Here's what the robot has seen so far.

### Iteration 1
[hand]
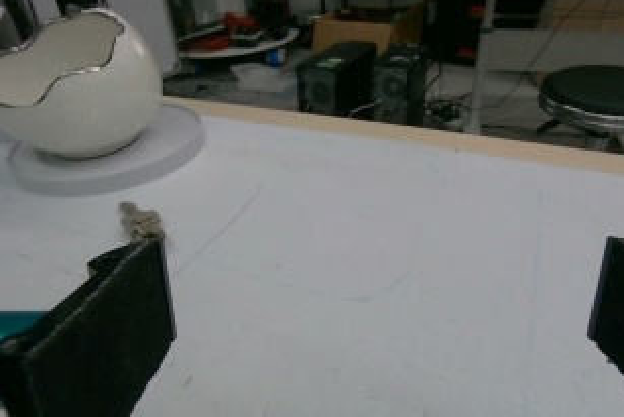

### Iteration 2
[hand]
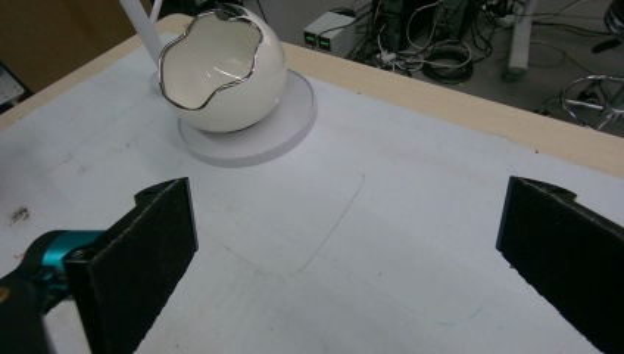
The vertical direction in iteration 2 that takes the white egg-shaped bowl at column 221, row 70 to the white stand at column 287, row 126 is down.
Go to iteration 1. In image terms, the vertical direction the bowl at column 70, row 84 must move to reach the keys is down.
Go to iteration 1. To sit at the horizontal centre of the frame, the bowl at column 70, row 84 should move right.
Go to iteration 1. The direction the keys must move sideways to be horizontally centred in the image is right.
